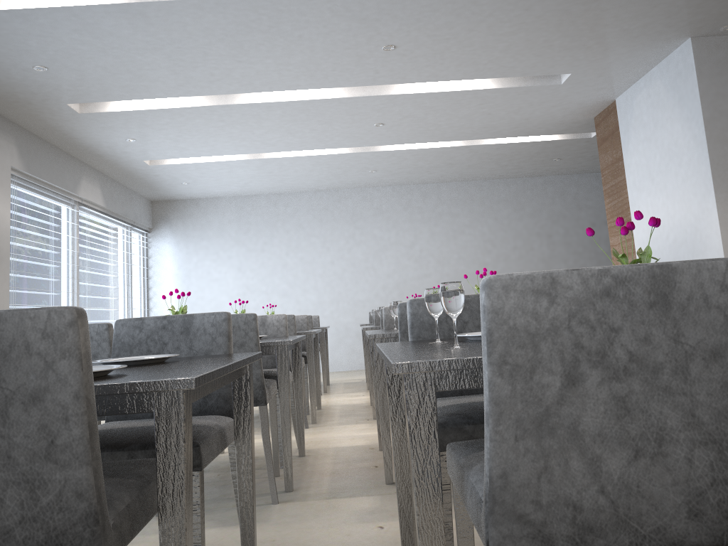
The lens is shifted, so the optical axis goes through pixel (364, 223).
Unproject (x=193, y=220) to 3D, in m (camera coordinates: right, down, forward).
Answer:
(-2.38, -0.05, 8.76)

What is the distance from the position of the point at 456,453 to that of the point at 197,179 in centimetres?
691

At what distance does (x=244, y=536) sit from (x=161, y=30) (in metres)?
3.04

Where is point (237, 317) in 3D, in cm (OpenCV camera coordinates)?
(-52, 39, 258)

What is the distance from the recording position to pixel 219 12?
3623 millimetres

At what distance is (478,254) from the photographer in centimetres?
876

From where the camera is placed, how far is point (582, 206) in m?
8.88

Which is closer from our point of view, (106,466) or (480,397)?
(106,466)

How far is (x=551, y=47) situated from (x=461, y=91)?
0.94 meters

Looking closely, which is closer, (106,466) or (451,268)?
(106,466)

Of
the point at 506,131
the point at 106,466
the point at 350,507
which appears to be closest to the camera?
the point at 106,466

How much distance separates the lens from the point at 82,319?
3.03ft

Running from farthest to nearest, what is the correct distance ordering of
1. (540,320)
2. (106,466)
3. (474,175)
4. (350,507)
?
(474,175) → (350,507) → (106,466) → (540,320)

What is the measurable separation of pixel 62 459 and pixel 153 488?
0.29m

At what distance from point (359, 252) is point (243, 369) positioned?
7.01m

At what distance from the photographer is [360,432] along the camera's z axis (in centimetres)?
391

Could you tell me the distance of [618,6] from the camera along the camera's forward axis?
12.8 feet

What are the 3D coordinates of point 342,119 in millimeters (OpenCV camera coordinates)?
(-198, -949, 5747)

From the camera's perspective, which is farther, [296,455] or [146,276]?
[146,276]

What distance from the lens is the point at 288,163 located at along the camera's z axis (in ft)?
23.6

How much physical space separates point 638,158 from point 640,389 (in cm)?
495

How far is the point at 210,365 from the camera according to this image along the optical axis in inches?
51.9

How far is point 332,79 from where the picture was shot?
15.6 feet
